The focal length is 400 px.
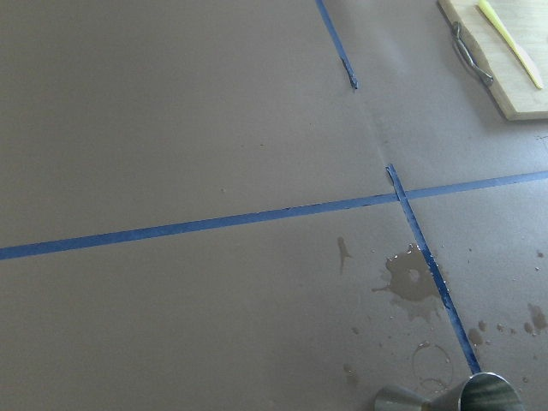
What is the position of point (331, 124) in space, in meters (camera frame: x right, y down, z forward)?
(0.066, -0.096, 0.460)

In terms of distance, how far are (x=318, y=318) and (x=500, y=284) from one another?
0.691 feet

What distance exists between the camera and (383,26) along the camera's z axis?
0.565 m

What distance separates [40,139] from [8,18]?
0.158 m

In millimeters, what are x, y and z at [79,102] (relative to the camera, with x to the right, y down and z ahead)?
(-192, -104, 392)

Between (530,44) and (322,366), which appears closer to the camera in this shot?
(322,366)

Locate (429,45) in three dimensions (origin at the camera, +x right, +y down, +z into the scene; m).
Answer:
(0.223, -0.233, 0.572)

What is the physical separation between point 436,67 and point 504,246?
0.265 metres

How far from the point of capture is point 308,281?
370 mm

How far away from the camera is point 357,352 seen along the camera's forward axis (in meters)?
0.352

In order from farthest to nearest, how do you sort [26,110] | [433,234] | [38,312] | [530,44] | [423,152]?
[530,44]
[423,152]
[433,234]
[26,110]
[38,312]

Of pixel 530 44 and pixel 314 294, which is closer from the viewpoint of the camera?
pixel 314 294

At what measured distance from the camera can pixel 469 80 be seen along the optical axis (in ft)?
1.836

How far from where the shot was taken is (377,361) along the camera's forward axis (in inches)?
13.88

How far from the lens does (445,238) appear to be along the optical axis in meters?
0.430

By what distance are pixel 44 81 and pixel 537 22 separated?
0.726 m

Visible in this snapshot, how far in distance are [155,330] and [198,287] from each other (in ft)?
0.159

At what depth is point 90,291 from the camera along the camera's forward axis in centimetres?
32.0

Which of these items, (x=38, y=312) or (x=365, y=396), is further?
(x=365, y=396)

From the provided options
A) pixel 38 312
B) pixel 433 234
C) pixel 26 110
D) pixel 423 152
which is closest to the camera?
pixel 38 312

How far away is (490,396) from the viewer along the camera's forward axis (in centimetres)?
27.5

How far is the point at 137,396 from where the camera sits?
0.973 feet

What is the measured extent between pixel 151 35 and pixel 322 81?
0.672 ft
